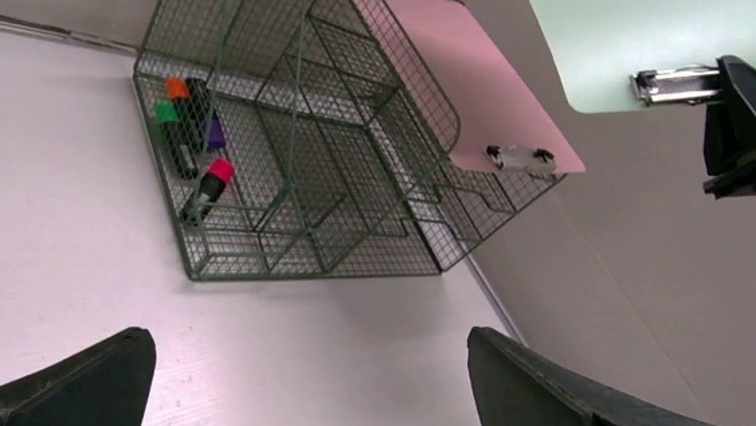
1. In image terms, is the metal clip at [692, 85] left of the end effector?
No
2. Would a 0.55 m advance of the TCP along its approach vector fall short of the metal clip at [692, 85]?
No
